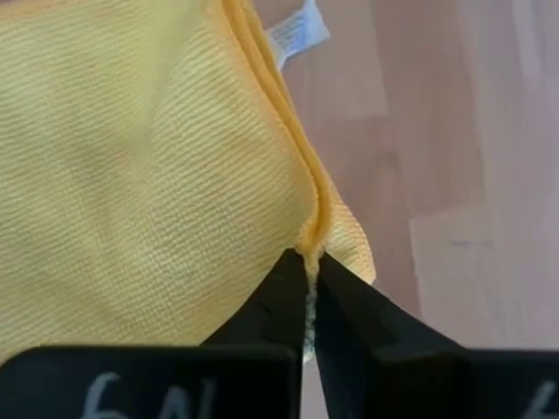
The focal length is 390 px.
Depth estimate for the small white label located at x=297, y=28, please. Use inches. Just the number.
6.2

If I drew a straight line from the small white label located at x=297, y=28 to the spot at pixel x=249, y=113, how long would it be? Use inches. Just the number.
2.3

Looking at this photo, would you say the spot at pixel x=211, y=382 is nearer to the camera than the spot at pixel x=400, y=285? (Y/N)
Y

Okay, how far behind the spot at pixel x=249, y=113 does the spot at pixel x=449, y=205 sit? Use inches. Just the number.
2.3

